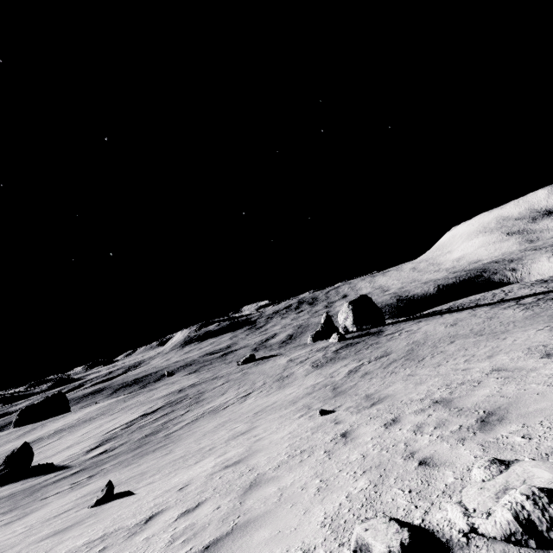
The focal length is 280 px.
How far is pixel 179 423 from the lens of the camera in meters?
19.6

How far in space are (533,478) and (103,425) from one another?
124 ft

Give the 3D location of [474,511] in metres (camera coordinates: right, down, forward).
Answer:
(1.45, 1.72, 2.02)

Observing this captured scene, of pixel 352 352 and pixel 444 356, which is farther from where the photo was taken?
pixel 352 352

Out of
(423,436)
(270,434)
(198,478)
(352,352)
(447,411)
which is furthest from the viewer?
(352,352)

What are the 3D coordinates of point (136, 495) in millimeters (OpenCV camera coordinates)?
(-3822, 5963, 7527)

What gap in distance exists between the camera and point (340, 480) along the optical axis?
3840 mm

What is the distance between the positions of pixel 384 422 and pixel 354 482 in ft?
8.31

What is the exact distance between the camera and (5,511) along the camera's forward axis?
1143 centimetres

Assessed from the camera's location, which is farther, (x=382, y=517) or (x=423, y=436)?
(x=423, y=436)

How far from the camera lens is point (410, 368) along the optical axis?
1189 centimetres

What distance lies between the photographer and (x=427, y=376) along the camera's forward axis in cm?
912

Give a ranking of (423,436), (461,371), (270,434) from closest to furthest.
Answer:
(423,436) < (461,371) < (270,434)

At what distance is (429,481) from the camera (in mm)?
2961

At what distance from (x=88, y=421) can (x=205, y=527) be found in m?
43.5

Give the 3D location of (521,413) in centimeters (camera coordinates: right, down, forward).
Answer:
(340, 190, 384)

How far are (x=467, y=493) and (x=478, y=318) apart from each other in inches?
907

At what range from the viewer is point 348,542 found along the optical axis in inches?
97.0

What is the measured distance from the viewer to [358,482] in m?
3.58

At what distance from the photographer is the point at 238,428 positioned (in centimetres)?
1270

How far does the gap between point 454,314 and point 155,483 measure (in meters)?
36.9

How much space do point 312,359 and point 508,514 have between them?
27079mm

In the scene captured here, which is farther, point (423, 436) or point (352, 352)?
point (352, 352)
